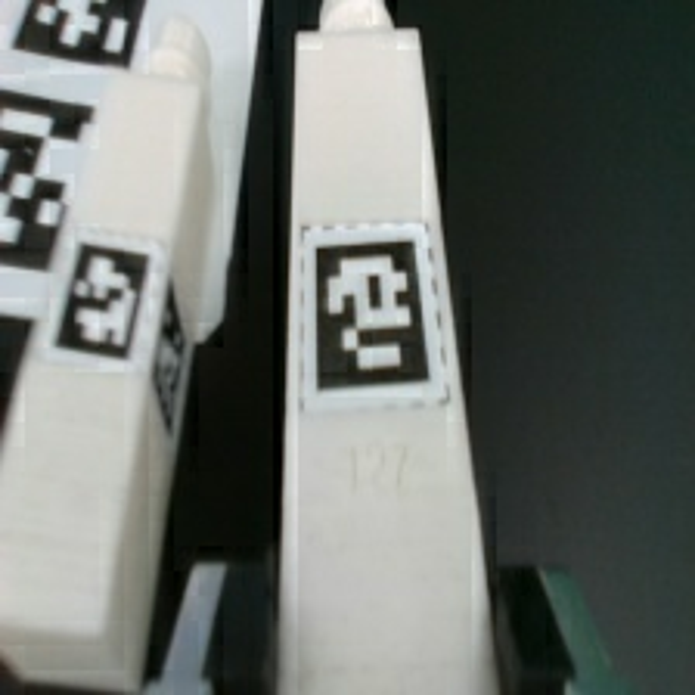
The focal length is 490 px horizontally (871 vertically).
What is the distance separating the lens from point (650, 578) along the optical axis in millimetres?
152

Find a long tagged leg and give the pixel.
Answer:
(373, 187)

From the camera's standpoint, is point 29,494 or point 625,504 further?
point 625,504

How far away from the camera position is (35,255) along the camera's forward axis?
16.9cm

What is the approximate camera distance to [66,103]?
0.192 m

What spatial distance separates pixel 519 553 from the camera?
0.496 feet

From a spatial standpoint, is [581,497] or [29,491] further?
[581,497]

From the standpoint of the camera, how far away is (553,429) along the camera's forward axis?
166 mm

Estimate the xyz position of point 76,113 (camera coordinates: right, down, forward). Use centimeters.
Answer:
(-10.8, -5.0, 19.1)

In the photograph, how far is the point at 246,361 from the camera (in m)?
0.165

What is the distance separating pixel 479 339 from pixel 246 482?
0.281 ft

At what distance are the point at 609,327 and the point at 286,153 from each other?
12.9cm

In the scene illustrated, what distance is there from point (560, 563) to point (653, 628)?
2.8 centimetres

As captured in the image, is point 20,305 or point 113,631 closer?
point 113,631

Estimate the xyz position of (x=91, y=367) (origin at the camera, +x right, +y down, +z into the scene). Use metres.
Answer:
(-0.066, 0.004, 0.125)

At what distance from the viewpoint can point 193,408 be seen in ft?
0.516

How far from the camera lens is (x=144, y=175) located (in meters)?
0.145

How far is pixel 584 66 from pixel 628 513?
130 mm
